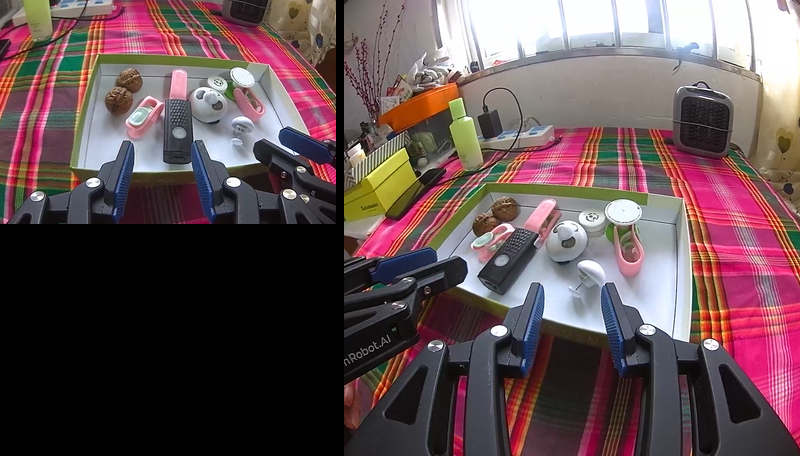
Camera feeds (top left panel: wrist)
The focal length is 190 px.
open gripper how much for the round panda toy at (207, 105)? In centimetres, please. 4.6
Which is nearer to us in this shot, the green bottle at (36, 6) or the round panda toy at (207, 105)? round panda toy
